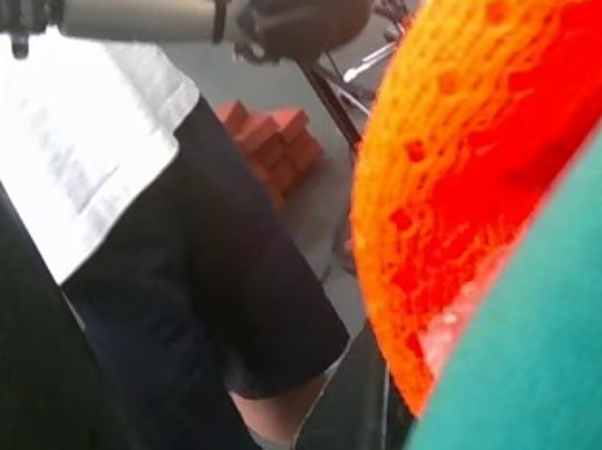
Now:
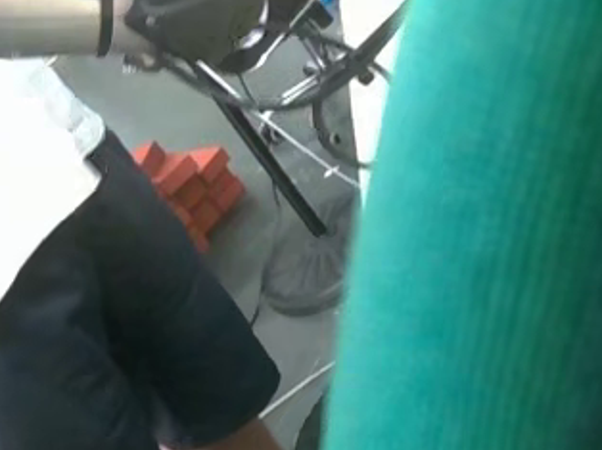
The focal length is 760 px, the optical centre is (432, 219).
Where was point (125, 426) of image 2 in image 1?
[201, 373]
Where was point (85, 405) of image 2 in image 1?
[165, 351]
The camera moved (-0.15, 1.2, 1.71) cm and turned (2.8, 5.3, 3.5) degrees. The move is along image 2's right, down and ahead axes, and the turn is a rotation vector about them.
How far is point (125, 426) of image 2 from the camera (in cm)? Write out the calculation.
Same point in image 1: (201, 373)
Lens distortion: small
Corrected for the turn = (201, 373) rotated by (-2.8, -5.3, -3.5) degrees = (130, 435)
Disparity in y = 435 - 426 = 9 px, too small to triangulate
Depth ≈ 67.1 cm
